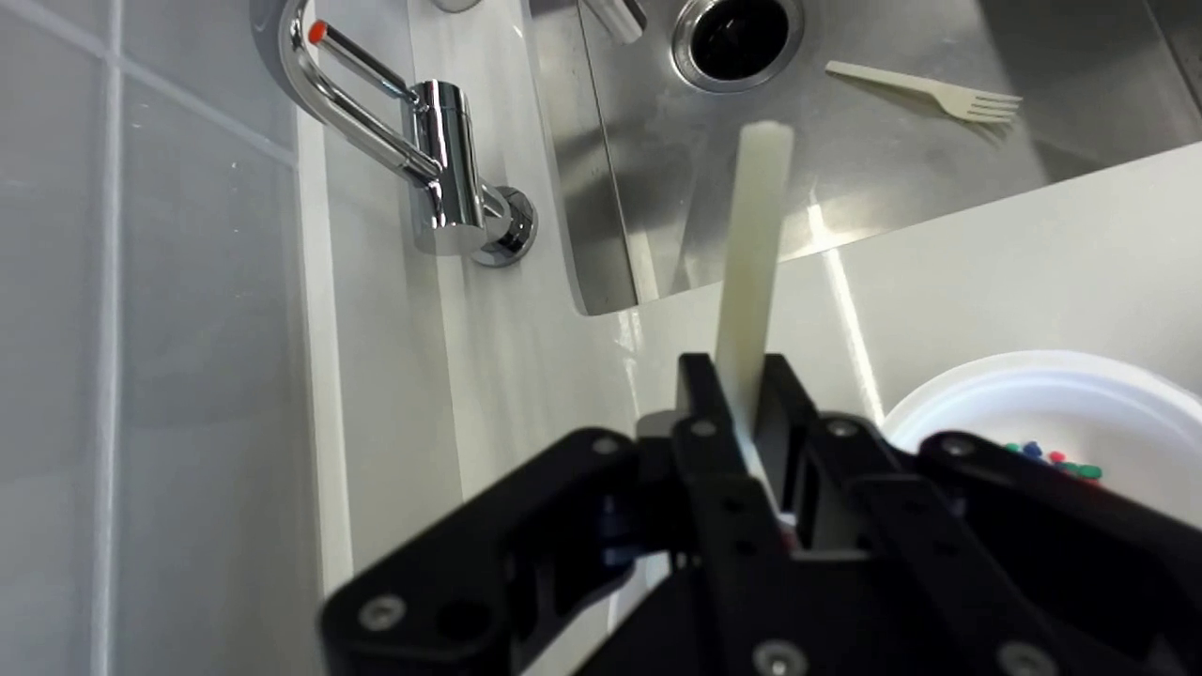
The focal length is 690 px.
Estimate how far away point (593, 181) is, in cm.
62.9
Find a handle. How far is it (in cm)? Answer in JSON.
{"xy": [866, 73], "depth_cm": 56.1}
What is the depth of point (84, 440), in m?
0.24
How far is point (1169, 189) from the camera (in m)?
0.33
